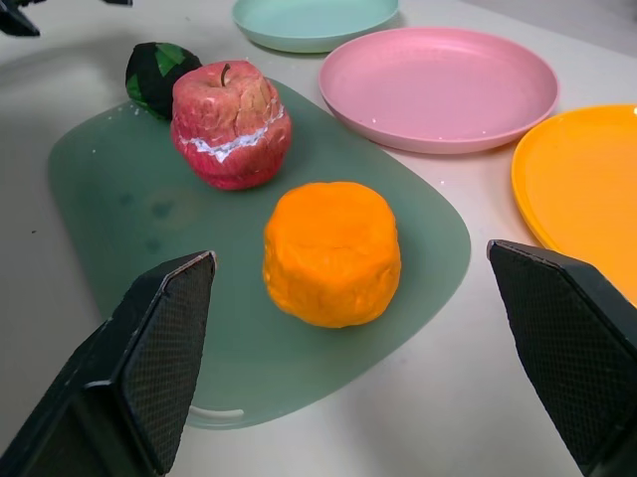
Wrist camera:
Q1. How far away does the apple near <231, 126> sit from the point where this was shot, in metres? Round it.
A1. 0.23 m.

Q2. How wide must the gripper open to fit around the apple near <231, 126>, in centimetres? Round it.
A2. Maybe 7 cm.

